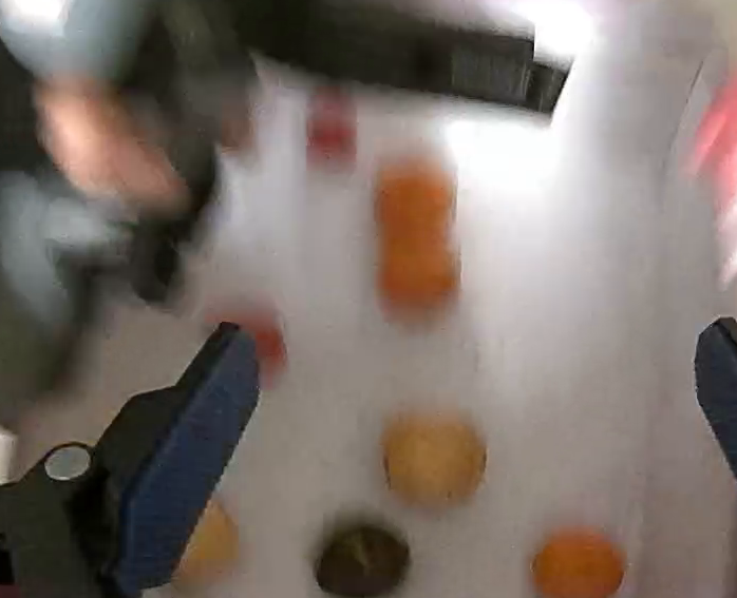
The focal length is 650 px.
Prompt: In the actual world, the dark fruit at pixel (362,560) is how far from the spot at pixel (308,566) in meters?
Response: 0.025 m

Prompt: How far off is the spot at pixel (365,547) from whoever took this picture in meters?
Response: 0.270 m

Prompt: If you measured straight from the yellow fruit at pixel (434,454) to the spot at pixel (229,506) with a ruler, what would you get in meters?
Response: 0.096 m

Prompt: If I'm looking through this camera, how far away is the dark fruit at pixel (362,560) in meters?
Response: 0.268 m

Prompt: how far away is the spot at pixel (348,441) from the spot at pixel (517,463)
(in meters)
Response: 0.076 m

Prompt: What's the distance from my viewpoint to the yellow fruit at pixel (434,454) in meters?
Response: 0.284 m

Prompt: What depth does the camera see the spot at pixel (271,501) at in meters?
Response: 0.285 m

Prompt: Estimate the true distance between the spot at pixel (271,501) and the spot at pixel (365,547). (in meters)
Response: 0.047 m

